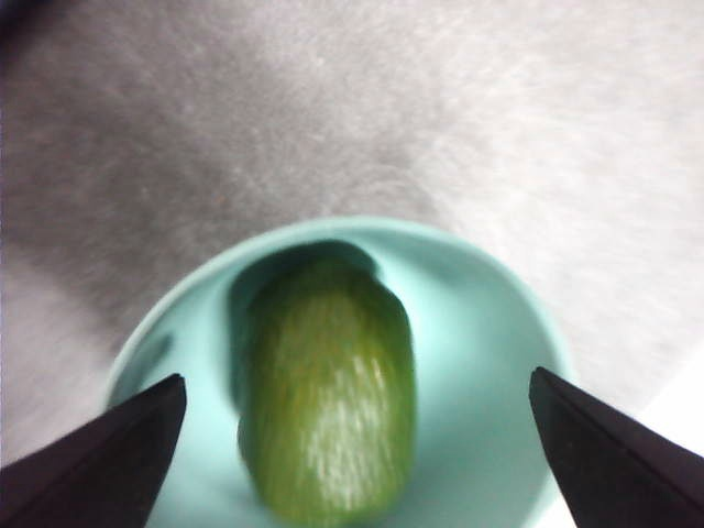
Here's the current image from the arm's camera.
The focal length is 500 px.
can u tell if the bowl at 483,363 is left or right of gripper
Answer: Right, I think.
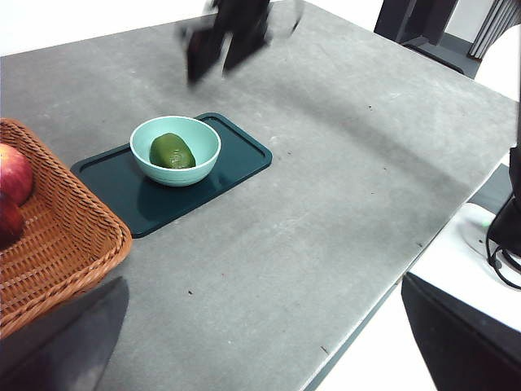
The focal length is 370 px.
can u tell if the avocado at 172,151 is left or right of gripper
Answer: Left, I think.
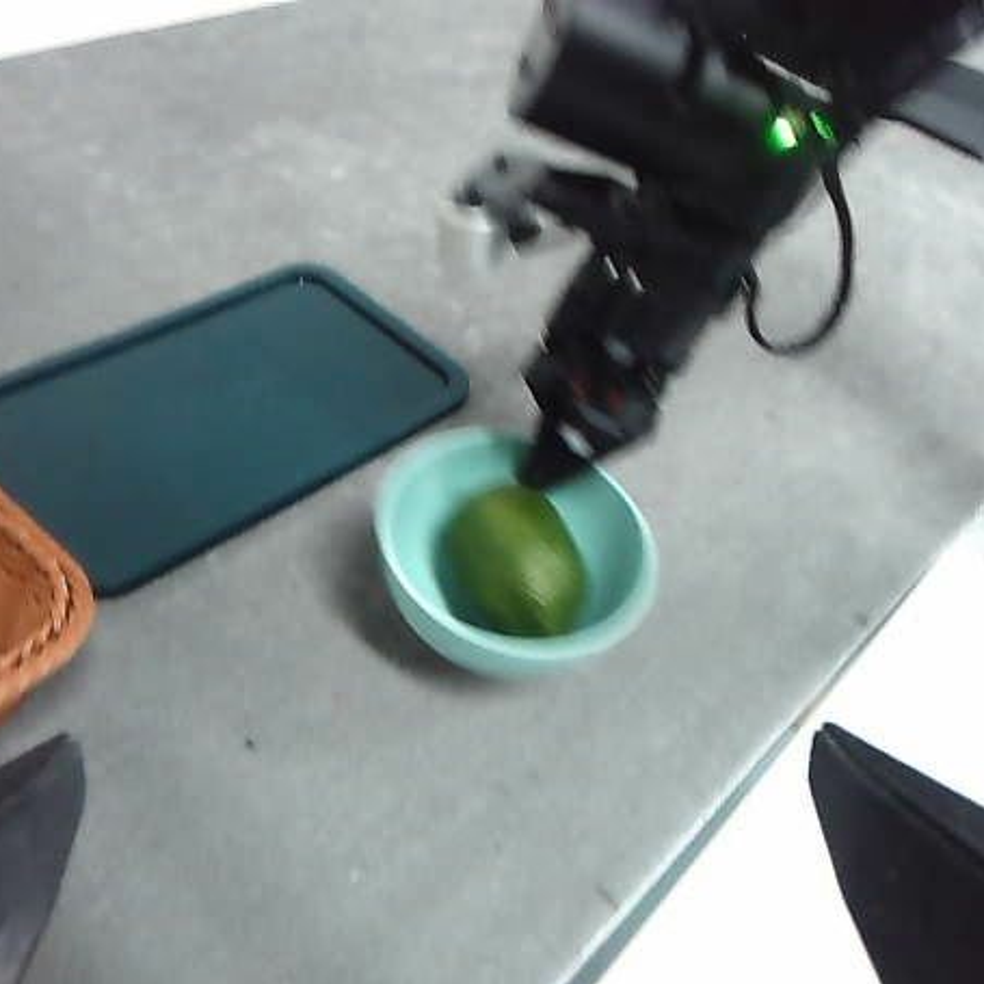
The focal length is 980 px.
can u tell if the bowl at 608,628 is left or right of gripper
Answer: Right, I think.
